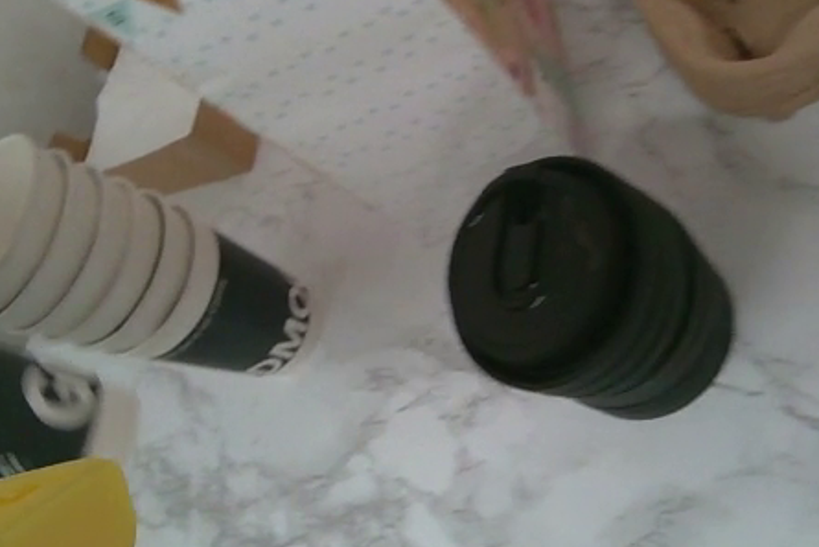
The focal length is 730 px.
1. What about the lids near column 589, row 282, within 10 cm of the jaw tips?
no
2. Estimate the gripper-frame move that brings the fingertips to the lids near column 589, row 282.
right 3.4 cm, down 4.7 cm, forward 14.2 cm
